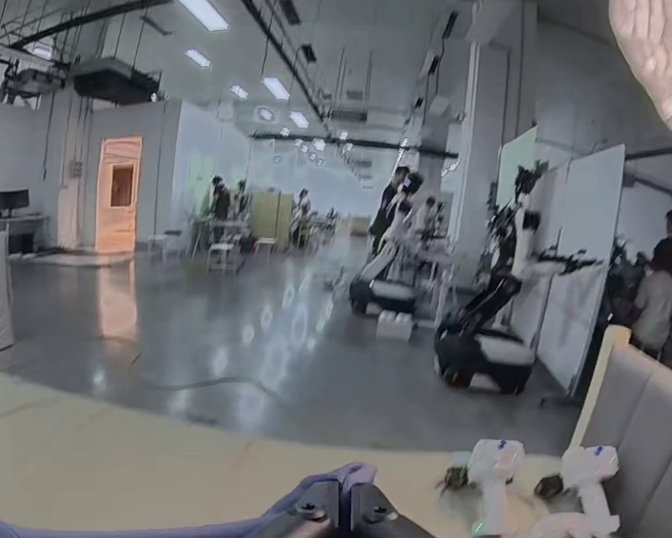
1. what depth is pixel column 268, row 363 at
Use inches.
100.5
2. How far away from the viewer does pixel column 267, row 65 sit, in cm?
651.9
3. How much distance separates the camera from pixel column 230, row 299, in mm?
4153
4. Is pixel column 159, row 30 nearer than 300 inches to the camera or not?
Yes.
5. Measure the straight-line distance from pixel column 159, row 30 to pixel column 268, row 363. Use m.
6.282
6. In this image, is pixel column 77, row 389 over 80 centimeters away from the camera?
Yes.
